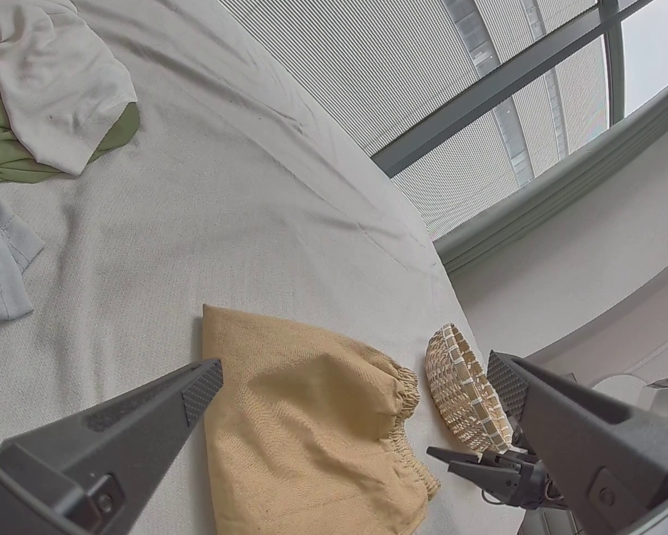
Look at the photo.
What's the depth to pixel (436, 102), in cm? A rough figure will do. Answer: Seen from the camera, pixel (436, 102) lies at a depth of 121 centimeters.
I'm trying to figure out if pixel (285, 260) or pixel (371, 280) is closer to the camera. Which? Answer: Of pixel (371, 280) and pixel (285, 260), the one nearer the lens is pixel (285, 260).
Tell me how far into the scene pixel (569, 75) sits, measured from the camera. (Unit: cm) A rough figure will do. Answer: Seen from the camera, pixel (569, 75) lies at a depth of 102 centimeters.
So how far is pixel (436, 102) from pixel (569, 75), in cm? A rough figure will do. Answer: Taking depth into account, pixel (436, 102) and pixel (569, 75) are 81 centimeters apart.
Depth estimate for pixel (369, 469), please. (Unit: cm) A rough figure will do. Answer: The range from the camera to pixel (369, 469) is 24 centimeters.
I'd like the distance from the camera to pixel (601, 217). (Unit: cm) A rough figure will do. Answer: Pixel (601, 217) sits 147 centimeters from the camera.
